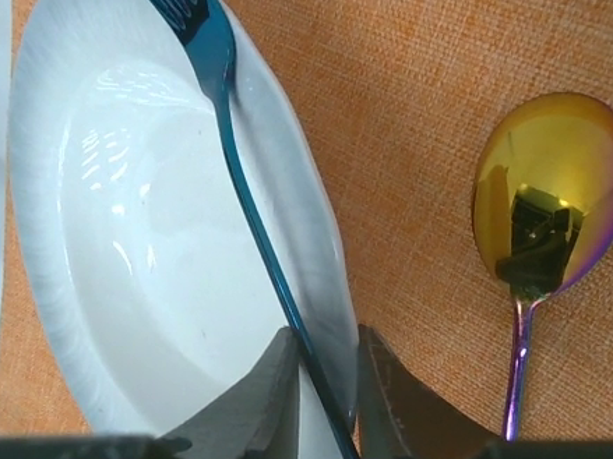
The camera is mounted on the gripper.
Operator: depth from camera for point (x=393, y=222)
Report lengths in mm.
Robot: 178mm
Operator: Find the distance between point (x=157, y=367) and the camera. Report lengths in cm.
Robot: 22.1cm
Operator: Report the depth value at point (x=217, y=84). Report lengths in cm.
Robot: 15.1cm
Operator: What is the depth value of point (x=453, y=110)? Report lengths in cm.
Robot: 16.0cm
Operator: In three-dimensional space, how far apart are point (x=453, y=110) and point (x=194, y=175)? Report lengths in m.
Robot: 0.095m
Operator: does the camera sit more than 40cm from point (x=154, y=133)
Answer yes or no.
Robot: no
